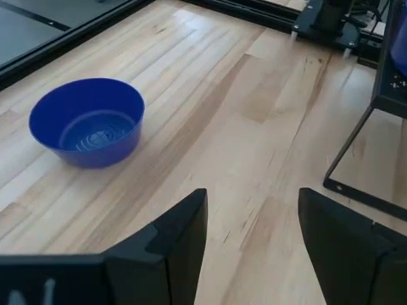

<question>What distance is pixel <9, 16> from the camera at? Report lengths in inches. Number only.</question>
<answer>85.6</answer>
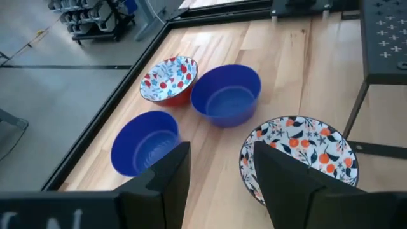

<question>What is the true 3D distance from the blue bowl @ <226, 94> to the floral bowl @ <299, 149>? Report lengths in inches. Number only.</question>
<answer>6.7</answer>
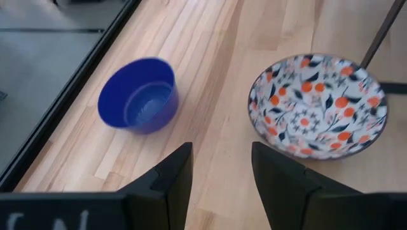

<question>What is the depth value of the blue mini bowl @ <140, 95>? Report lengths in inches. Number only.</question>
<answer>13.3</answer>
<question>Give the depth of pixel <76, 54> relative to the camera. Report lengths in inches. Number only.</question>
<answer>84.3</answer>
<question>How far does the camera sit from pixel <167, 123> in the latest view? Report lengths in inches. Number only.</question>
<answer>11.7</answer>
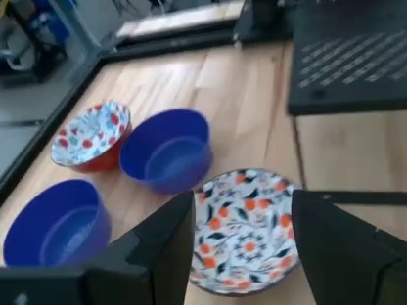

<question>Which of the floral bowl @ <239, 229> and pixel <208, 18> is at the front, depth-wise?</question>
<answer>floral bowl @ <239, 229></answer>
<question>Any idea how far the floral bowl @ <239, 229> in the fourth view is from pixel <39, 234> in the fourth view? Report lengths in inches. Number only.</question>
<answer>10.0</answer>
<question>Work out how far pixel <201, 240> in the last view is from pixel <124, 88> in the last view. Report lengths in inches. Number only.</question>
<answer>15.3</answer>
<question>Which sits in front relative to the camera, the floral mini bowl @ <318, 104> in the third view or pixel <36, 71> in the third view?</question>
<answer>floral mini bowl @ <318, 104> in the third view</answer>
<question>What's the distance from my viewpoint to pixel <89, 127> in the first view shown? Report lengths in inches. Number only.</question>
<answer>14.3</answer>
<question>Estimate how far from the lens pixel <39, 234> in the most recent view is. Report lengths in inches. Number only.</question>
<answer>15.7</answer>
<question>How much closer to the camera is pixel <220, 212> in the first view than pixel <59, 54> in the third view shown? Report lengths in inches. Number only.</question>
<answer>76.2</answer>
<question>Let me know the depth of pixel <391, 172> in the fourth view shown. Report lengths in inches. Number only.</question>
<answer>12.4</answer>
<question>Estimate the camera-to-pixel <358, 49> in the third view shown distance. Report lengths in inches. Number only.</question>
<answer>10.8</answer>
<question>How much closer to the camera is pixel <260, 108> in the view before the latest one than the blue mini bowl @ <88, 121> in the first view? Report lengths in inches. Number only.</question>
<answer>5.4</answer>
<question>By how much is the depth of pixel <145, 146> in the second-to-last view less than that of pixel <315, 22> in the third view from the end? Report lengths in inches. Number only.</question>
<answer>6.0</answer>
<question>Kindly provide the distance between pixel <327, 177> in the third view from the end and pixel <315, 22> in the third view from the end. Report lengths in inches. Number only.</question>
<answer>18.9</answer>
